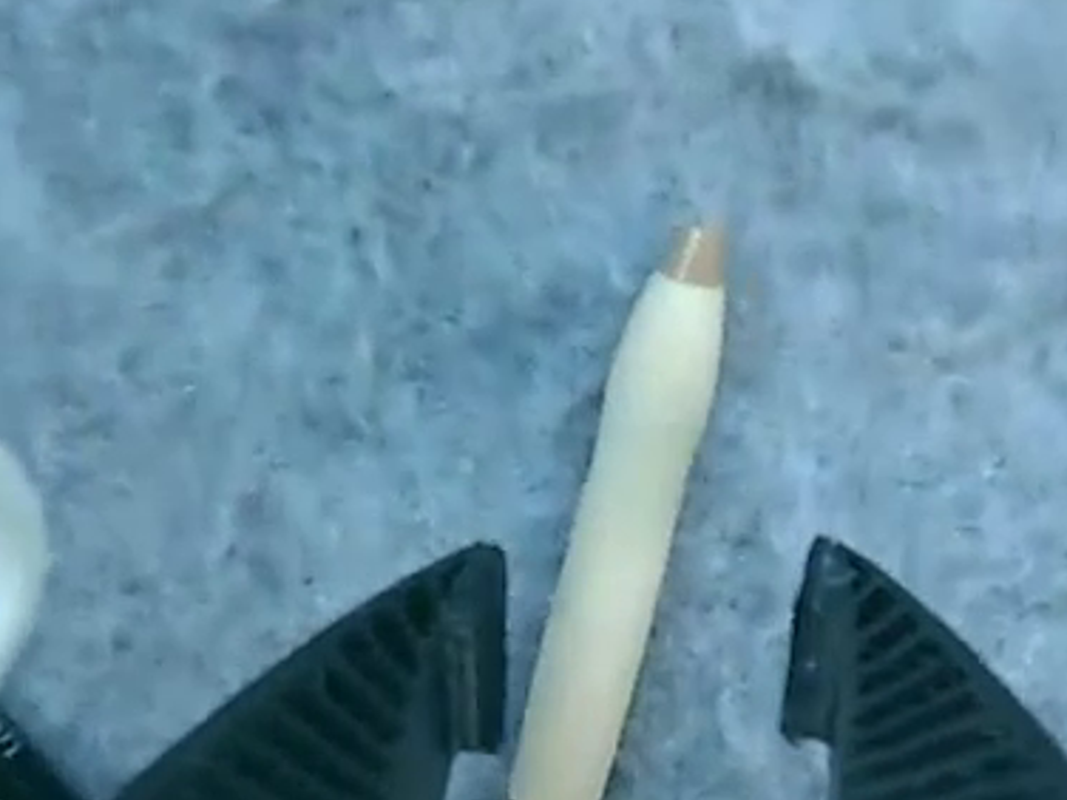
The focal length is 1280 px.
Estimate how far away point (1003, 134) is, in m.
0.126
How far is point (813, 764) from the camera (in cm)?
14.8
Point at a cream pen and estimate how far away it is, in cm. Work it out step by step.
Location: (642, 415)
Opposite edges: (549, 615), (644, 641)
Size in pixels = √((644 - 549)² + (641 - 615)²) = 98 px
Physical size ≈ 1.1 cm
Depth = focal length × physical size / size in pixels = 1280 × 1.1 / 98 = 14.4 cm
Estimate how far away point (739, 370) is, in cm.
13.6
